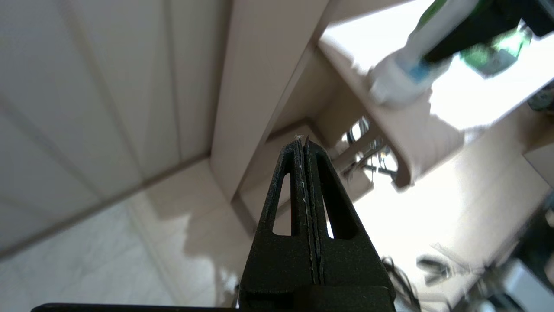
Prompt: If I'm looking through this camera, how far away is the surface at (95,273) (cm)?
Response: approx. 81.2 centimetres

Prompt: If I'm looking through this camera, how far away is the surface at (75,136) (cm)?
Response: approx. 54.2 centimetres

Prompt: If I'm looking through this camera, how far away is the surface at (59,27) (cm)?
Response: approx. 36.5 centimetres

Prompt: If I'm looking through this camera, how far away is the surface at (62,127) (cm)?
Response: approx. 50.3 centimetres

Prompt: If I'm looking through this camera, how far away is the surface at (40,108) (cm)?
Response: approx. 44.4 centimetres

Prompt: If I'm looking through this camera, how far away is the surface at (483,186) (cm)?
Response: approx. 140.1 centimetres

